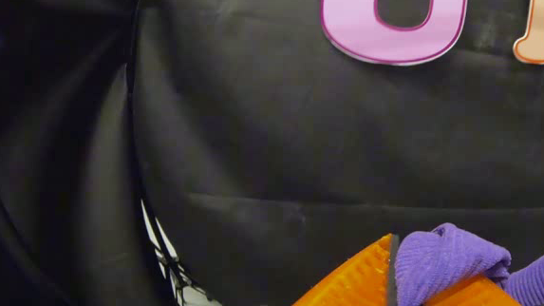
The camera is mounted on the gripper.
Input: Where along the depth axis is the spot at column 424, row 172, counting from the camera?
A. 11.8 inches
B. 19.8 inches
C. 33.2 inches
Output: B
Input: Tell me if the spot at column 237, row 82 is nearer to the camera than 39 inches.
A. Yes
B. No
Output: A
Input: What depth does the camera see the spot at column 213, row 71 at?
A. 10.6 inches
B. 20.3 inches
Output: B
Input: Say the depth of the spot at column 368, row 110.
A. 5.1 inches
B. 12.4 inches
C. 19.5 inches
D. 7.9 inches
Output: C
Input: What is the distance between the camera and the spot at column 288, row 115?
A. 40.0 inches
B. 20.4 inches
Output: B
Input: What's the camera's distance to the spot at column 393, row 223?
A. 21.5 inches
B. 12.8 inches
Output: A
